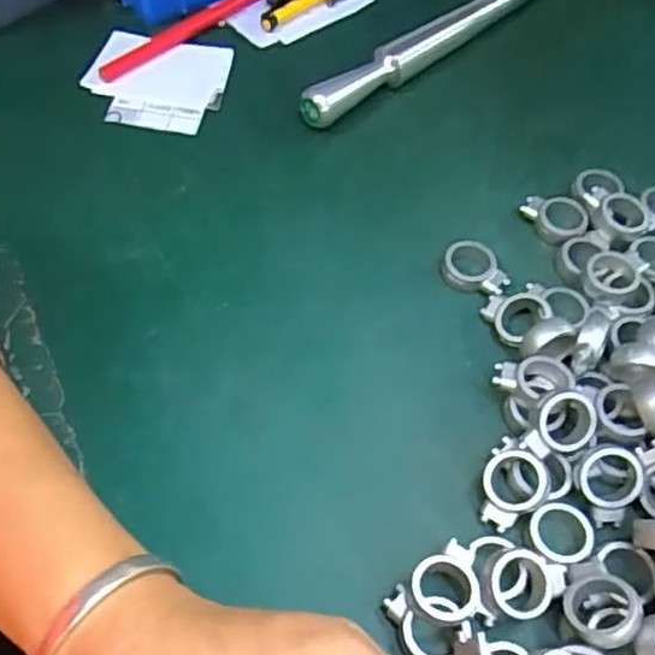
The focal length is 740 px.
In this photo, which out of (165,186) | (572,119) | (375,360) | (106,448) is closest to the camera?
(106,448)

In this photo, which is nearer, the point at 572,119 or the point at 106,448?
the point at 106,448

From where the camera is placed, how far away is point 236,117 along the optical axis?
44.5cm

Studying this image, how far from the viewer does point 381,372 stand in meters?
0.353

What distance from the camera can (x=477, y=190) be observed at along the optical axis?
16.25 inches

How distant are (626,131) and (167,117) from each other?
270 millimetres

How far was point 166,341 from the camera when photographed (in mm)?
352

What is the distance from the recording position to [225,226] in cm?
39.5

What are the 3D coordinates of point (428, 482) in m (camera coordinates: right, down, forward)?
(0.044, 0.068, 0.320)

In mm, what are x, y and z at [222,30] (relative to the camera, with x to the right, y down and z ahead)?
(-67, -187, 482)

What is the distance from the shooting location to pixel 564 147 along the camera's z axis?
0.442 m

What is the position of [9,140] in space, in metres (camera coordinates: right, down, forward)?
(-0.186, -0.109, 0.433)

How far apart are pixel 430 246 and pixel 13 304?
212mm

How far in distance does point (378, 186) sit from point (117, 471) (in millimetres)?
209

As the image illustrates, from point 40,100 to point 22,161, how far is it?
48 mm

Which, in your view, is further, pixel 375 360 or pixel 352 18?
pixel 352 18

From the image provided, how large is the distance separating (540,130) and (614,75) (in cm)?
7.2

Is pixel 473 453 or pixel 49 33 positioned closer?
pixel 473 453

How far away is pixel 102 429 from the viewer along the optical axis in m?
0.324

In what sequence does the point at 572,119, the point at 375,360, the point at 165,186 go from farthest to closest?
the point at 572,119 → the point at 165,186 → the point at 375,360

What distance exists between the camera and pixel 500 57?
47.7 cm

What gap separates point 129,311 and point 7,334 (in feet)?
0.190

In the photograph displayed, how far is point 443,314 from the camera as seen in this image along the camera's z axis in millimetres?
369
